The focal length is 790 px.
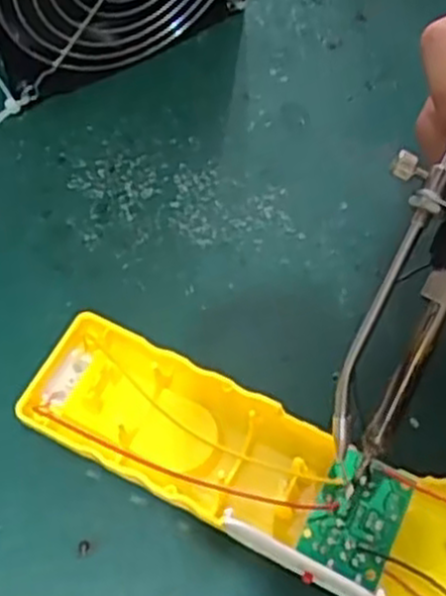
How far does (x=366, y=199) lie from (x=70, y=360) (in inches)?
5.26

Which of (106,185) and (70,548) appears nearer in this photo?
(70,548)

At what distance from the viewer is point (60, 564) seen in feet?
0.863

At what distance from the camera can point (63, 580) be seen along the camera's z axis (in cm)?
26.1

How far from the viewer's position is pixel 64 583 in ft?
0.855

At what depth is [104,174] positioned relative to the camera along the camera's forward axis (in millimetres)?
326

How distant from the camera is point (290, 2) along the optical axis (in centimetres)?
36.8

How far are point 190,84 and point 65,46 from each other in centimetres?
6.1

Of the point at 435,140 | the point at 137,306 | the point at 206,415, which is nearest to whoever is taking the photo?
the point at 435,140

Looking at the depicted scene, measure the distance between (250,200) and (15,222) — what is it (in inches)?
3.70

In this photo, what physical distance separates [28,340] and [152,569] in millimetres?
93

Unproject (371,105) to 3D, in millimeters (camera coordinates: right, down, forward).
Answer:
(66, -85, 343)

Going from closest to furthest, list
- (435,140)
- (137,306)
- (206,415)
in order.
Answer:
(435,140) → (206,415) → (137,306)

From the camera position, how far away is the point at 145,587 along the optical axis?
260mm

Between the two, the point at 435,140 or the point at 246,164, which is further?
the point at 246,164

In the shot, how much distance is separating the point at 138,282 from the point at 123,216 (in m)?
0.030

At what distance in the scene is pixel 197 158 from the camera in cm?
33.0

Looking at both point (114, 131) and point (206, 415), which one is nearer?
point (206, 415)

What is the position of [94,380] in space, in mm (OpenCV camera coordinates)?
(-44, 28, 279)

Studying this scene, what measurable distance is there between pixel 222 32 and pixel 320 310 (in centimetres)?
14.7

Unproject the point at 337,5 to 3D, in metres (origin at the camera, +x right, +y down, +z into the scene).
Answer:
(0.055, -0.140, 0.368)

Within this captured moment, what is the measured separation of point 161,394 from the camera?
0.906 ft

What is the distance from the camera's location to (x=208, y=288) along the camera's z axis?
0.305m
